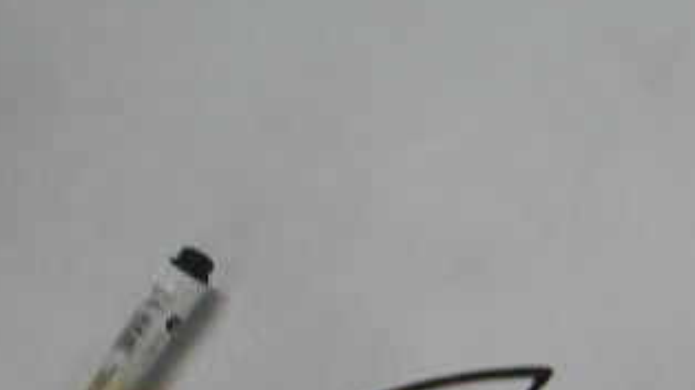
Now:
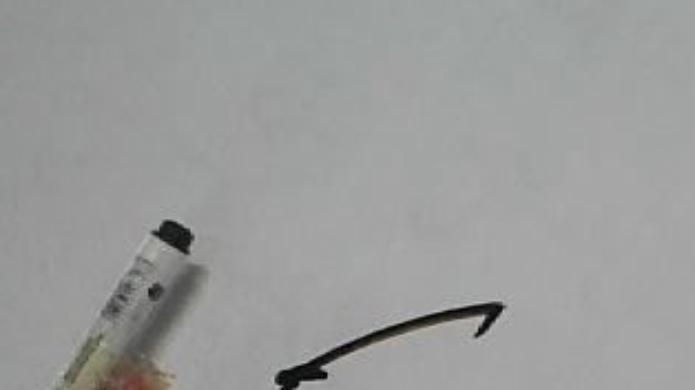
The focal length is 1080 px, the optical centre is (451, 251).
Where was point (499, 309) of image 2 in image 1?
[547, 373]
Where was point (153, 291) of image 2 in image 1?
[171, 323]
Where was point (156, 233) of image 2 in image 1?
[174, 262]
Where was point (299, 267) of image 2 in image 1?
[328, 303]
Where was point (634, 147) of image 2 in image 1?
out of view
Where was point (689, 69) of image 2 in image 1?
out of view
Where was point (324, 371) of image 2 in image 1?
out of view
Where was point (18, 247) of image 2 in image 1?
[21, 248]
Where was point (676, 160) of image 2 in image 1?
out of view
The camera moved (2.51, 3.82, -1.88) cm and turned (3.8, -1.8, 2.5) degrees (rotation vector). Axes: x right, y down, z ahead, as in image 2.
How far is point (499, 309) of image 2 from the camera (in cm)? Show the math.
Match in image 1: (547, 373)
Lens distortion: small
Corrected for the turn = (547, 373) rotated by (-3.8, 1.8, -2.5) degrees = (589, 442)
Parallax in y = 442 - 309 = 133 px
Pixels from centre = 442 - 251 = 191 px
Depth = (focal length * move down - pixels from centre * move ahead) / parallax = (1080 * 3.82 - 191 * (-1.88)) / 133 = (4125.6 - (-359.08)) / 133 = 4484.68 / 133 = 33.7 cm
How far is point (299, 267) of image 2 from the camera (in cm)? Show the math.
Match in image 1: (328, 303)
Lens distortion: small
Corrected for the turn = (328, 303) rotated by (-3.8, 1.8, -2.5) degrees = (366, 379)
Parallax in y = 379 - 267 = 112 px
Pixels from centre = 379 - 251 = 128 px
Depth = (focal length * move down - pixels from centre * move ahead) / parallax = (1080 * 3.82 - 128 * (-1.88)) / 112 = (4125.6 - (-240.64)) / 112 = 4366.24 / 112 = 39.0 cm
